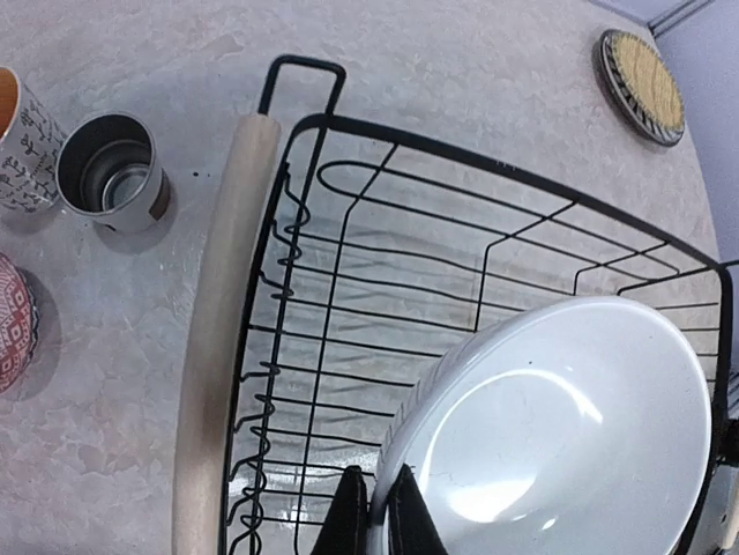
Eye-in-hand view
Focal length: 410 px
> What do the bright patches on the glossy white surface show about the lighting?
Bright overhead light, causing glare
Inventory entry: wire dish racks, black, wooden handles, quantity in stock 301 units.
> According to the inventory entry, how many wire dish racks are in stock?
There are 301 units in stock.
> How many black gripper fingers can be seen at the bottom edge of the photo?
There are two black gripper fingers.
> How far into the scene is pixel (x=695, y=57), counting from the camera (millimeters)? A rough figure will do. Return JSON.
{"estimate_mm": 552}
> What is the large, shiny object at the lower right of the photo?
A white bowl or plate
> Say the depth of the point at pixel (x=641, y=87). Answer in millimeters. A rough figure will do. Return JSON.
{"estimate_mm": 482}
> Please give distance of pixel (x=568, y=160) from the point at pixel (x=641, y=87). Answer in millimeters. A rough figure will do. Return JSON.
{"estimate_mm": 231}
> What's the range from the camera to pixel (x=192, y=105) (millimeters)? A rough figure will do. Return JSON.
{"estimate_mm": 330}
